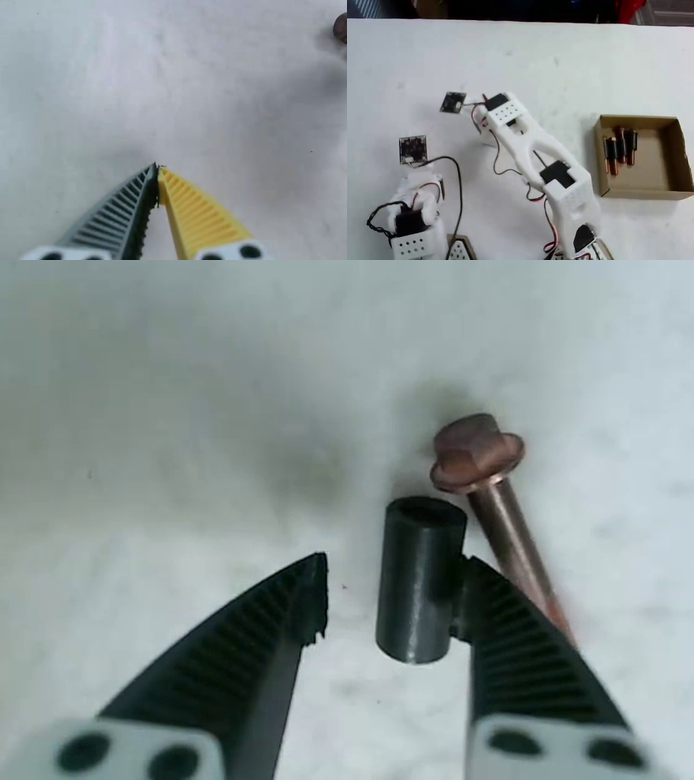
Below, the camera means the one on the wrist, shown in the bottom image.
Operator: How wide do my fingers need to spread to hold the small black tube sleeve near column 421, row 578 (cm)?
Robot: 1.8 centimeters
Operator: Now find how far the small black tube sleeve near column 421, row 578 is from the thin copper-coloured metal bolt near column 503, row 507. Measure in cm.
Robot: 2.4 centimeters
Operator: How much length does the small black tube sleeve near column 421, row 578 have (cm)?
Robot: 3.7 centimeters
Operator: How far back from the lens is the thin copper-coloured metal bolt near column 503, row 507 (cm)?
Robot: 12.4 centimeters
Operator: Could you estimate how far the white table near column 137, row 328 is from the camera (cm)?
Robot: 11.7 centimeters
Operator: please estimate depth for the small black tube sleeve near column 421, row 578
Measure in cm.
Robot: 11.7 centimeters
